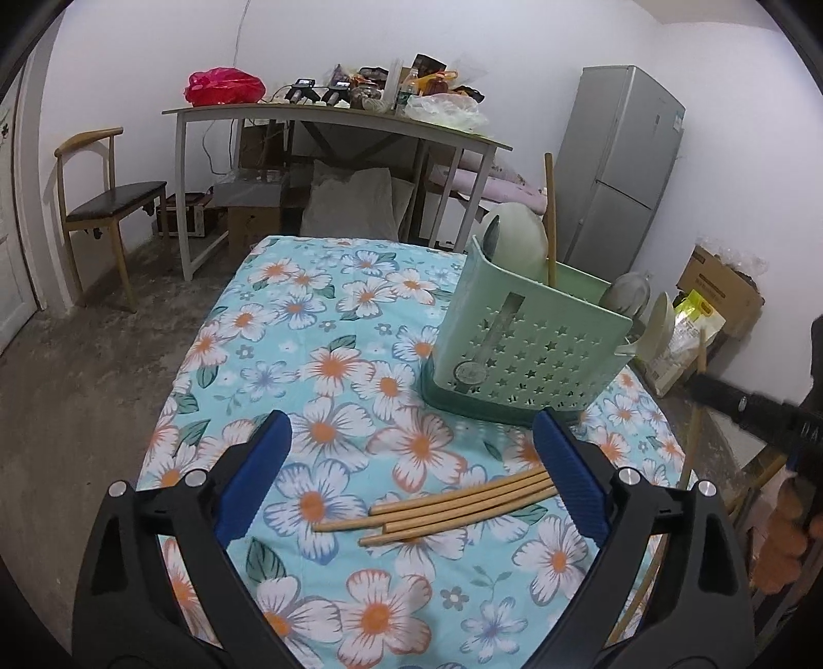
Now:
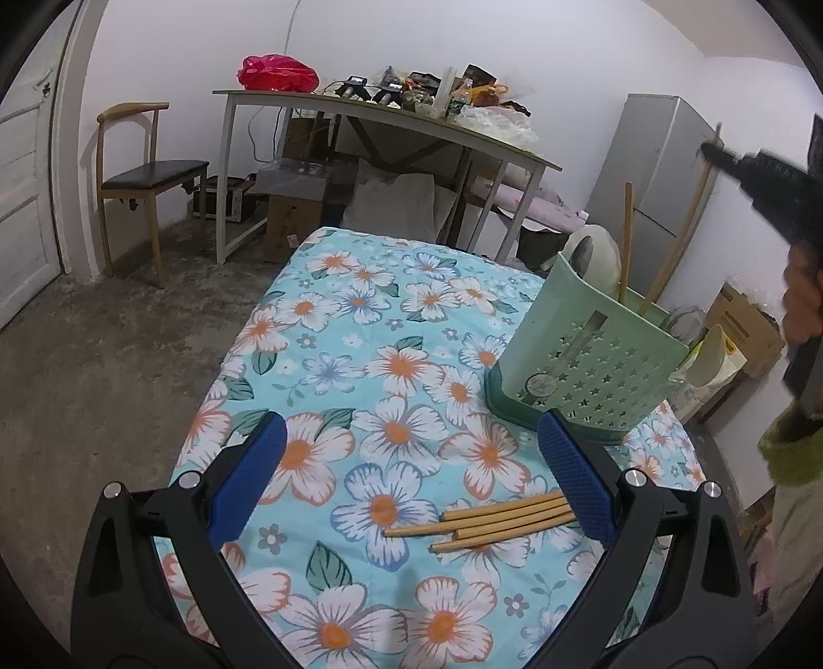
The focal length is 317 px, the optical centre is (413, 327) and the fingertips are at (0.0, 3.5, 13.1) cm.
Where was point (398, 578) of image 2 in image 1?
[330, 571]
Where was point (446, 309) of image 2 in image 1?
[381, 304]
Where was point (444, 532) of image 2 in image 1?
[373, 526]
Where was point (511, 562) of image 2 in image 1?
[446, 554]
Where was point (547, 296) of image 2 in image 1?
[462, 282]
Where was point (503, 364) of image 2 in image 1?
[434, 354]
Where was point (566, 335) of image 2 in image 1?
[483, 320]
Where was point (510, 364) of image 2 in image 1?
[438, 354]
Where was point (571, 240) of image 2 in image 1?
[488, 221]
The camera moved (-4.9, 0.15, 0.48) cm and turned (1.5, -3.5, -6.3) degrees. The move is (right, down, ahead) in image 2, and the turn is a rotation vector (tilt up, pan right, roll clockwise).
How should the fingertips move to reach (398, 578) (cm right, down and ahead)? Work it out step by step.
In image 1: (330, 571)
Lens distortion: too large to triangulate
Depth ≈ 13.8 cm
Right of the camera ≈ -0.8 cm
Down from the camera ≈ 14.2 cm
From the fingertips = (right, down, depth) - fingertips = (-0.8, 14.2, 13.8) - (0.0, 3.5, 13.1) = (-0.8, 10.7, 0.7) cm
Is that point where the fingertips would close? no
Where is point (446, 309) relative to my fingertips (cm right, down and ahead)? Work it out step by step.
In image 1: (381, 304)
Lens distortion: small
With the camera's turn undone = (381, 304) rotated by (-1.5, 3.5, 6.3) degrees = (403, 310)
Disparity in x = 403 - 446 = -43 px
Pixels from centre = 403 - 413 = -10 px
Depth = (focal length · move right - pixels from centre · move ahead) / disparity = (317 · (-4.9) - (-10) · 0.48) / (-43) = (-1553.3 - (-4.8)) / (-43) = -1548.5 / (-43) = 36.0 cm
Right of the camera = (x - centre x) · depth / focal length = (446 - 413) · 36.0 / 317 = 3.7 cm
Down from the camera = (y - centre y) · depth / focal length = (309 - 327) · 36.0 / 317 = -2.0 cm
From the fingertips = (right, down, depth) - fingertips = (3.7, -2.0, 36.0) - (0.0, 3.5, 13.1) = (3.7, -5.5, 22.9) cm
Is that point where the fingertips would close? no
